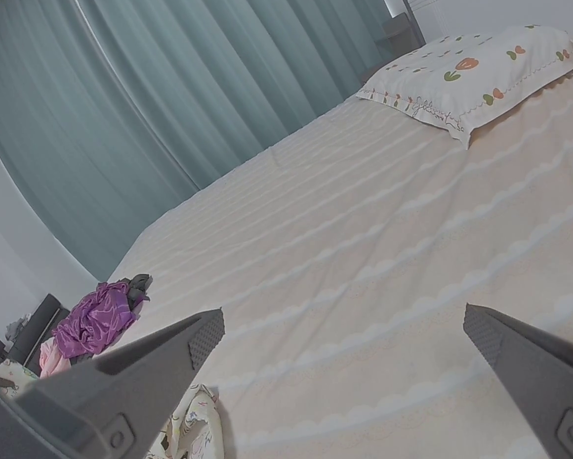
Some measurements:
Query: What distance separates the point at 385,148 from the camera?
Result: 508 millimeters
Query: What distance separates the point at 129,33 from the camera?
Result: 1191 millimeters
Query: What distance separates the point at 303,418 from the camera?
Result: 229 millimeters
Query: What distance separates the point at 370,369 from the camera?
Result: 224 millimeters
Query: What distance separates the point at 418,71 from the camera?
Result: 520 millimeters
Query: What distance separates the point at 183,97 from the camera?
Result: 1417 millimeters
